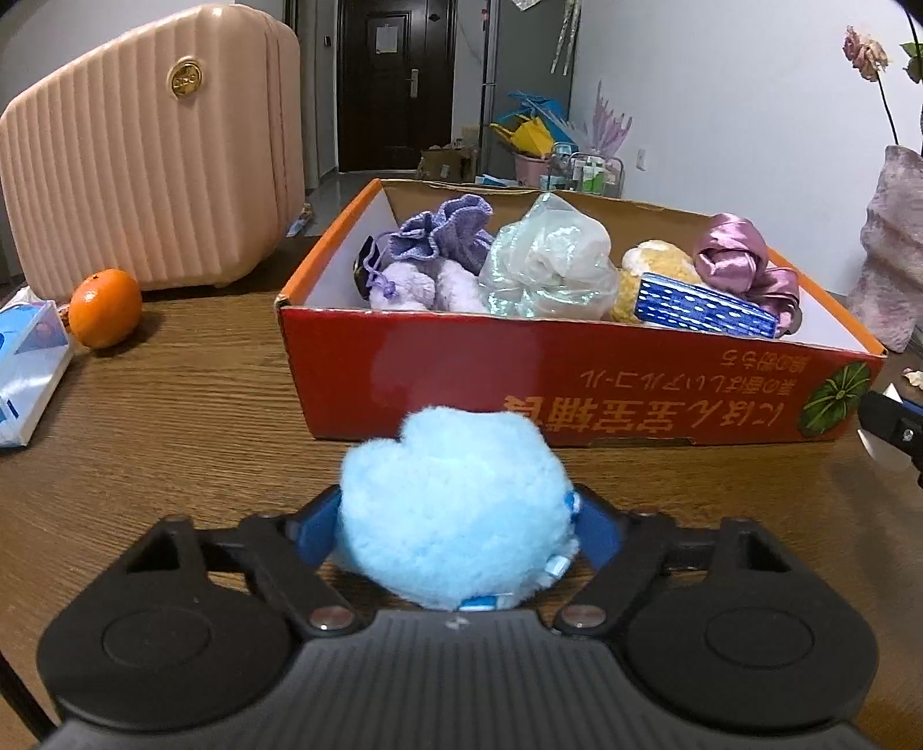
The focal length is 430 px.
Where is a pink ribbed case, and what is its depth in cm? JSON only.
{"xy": [139, 178], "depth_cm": 22.8}
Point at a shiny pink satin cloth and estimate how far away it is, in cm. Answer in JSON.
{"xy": [732, 256], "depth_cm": 22.4}
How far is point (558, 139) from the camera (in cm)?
204.6
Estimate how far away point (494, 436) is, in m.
0.154
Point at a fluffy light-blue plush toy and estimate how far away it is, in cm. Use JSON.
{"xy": [456, 514], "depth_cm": 12.6}
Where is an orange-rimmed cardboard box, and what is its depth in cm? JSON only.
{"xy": [594, 383], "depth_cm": 16.9}
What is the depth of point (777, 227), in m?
0.760
